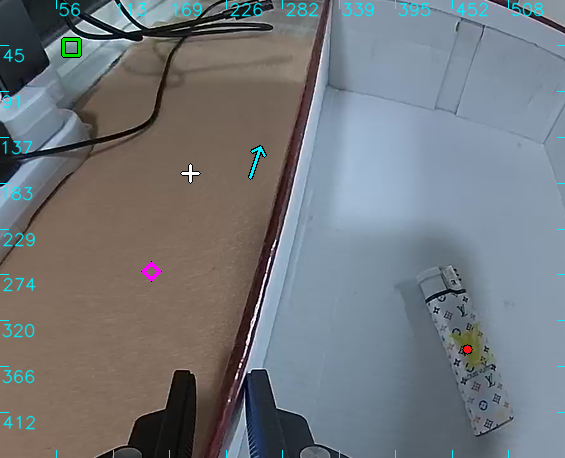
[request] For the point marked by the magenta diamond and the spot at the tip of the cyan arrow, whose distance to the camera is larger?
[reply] The spot at the tip of the cyan arrow.
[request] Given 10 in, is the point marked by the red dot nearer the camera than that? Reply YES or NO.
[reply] YES.
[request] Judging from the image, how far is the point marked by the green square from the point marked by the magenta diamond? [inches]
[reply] 10.0 in.
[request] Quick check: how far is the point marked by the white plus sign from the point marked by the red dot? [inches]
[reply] 6.9 in.
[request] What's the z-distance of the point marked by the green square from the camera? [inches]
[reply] 11.5 in.
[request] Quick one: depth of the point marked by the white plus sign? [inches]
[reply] 8.8 in.
